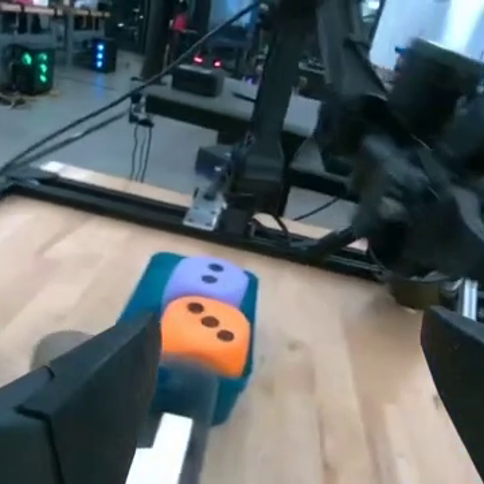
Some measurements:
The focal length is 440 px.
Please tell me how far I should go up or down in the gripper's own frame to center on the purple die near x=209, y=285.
It's 13.2 cm down in the gripper's frame.
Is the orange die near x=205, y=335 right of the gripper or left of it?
Left, no doubt.
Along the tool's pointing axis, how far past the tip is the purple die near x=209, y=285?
Approximately 30.4 cm.
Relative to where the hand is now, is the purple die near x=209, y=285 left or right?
Left for the purple die near x=209, y=285.
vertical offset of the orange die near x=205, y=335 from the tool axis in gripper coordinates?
Move 14.3 cm down.
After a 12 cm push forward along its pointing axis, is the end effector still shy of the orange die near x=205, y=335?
Yes.
